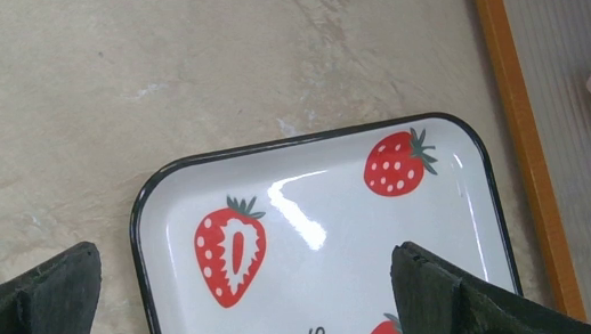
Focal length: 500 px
What's the distance from my viewpoint to the tray @ (x=305, y=193) in centimeters?
33.0 centimetres
Camera distance of point (x=158, y=258) in centimeters?
28.2 centimetres
How much deeper does point (x=577, y=163) sit in the image than point (x=325, y=48) in centimeters?
6.6 centimetres
camera distance: point (x=231, y=66) less than point (x=529, y=176)? (yes/no)
yes
What's the camera's distance to point (x=336, y=275) in centimeters?
33.0 centimetres
Quick check: how far is point (x=577, y=163) from the tray @ (x=305, y=193) in centimeters?
24.5 centimetres
what's the real distance point (x=158, y=258) to point (x=483, y=251)
Report lengths in centimeters.
23.8 centimetres
For the log: distance between point (x=231, y=66) and point (x=336, y=275) in centimeters?
15.4 centimetres
